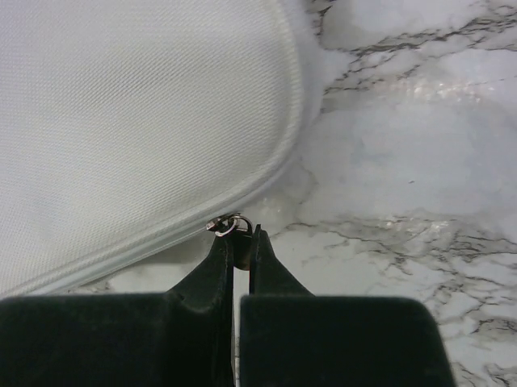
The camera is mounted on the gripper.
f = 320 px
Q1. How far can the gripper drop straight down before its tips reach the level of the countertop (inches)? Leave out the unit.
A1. 2.3

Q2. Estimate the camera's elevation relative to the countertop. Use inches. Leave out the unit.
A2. 7.5

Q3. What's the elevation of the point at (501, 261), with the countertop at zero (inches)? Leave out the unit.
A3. 0.0

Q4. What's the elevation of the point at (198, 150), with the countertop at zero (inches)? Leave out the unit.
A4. 3.7

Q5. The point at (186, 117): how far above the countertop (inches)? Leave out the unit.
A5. 3.7

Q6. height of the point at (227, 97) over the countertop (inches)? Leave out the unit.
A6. 3.6

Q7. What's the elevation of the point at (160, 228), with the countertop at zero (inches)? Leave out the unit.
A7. 3.7

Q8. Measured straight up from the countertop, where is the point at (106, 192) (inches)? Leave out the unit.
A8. 3.7

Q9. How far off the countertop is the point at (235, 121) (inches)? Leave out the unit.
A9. 3.6

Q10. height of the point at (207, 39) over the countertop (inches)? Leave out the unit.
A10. 3.6

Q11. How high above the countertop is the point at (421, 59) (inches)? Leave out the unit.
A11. 0.0

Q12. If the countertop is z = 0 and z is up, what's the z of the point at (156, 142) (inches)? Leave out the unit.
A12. 3.7

